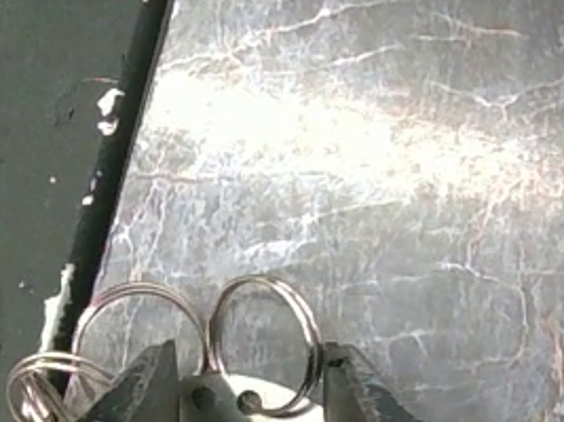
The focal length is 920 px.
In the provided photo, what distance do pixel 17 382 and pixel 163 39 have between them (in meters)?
0.068

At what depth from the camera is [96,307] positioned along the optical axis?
164mm

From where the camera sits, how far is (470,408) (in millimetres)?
149

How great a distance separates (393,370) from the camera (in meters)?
0.153

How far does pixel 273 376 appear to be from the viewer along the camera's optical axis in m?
0.156

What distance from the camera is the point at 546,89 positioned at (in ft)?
0.509

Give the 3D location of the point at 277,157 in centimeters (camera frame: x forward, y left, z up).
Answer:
(16.2, 0.1, 0.9)

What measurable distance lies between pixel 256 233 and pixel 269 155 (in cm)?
1.4

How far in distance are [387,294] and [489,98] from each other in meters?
0.037

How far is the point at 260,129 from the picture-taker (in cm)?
16.3

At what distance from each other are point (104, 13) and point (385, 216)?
65mm

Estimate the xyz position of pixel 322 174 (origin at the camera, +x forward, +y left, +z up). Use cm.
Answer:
(16.0, -0.7, 0.6)

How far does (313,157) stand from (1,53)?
6.4cm

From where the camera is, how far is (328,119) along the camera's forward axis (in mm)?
161

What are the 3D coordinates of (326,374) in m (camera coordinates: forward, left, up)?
(0.144, -0.007, -0.026)

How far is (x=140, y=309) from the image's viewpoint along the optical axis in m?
0.163

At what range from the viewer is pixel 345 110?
0.161m

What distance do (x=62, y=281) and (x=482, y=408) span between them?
77 millimetres
